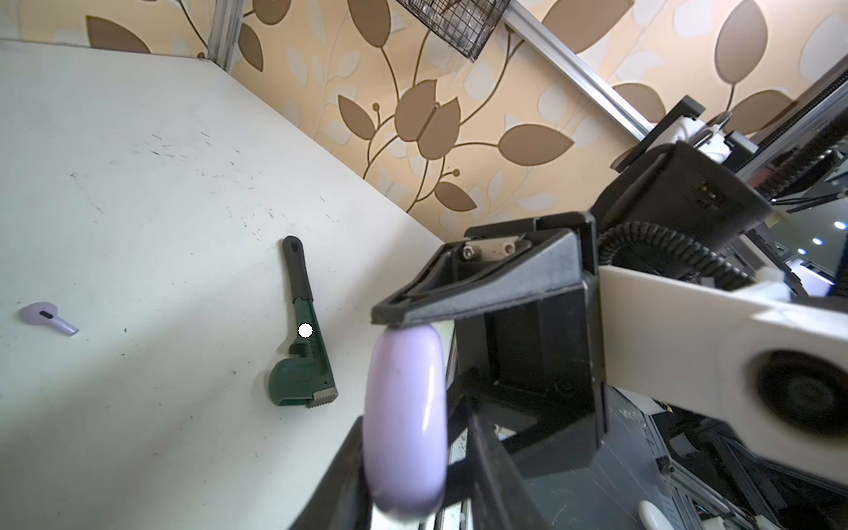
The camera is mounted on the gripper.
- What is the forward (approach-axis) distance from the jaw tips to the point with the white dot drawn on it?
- around 8.0 inches
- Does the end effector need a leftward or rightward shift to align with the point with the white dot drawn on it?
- left
